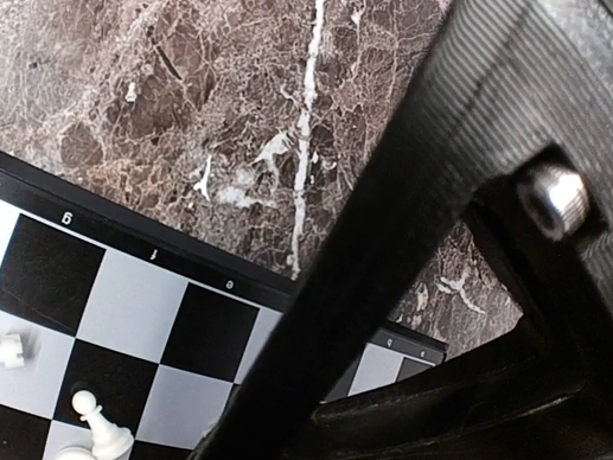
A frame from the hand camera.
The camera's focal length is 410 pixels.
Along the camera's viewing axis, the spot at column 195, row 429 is 0.140 metres out.
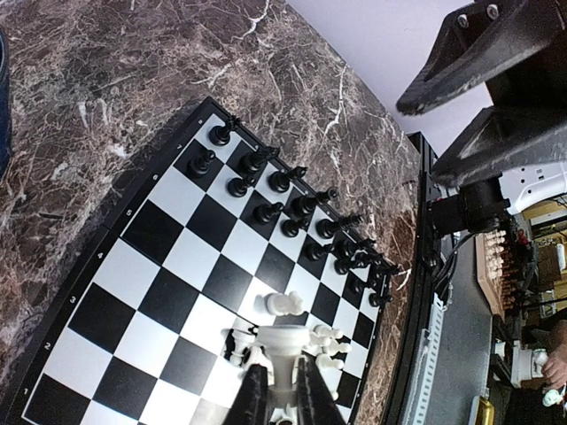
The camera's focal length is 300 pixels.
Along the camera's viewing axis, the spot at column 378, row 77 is 0.532 metres out.
